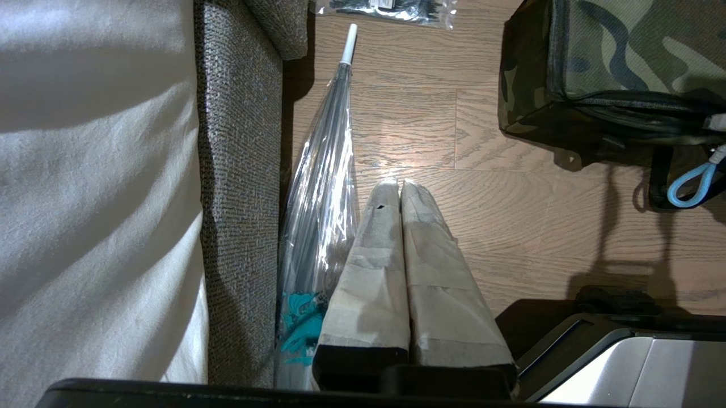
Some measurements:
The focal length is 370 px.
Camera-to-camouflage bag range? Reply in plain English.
The camouflage bag sits about 41.0 cm away.

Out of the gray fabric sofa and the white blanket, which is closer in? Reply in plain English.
The white blanket is in front.

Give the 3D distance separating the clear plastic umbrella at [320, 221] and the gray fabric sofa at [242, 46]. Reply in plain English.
It comes to 27.1 cm.

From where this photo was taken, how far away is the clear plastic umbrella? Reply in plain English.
53.9 cm or so.

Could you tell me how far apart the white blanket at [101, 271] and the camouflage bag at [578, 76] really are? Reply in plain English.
Around 47.2 cm.

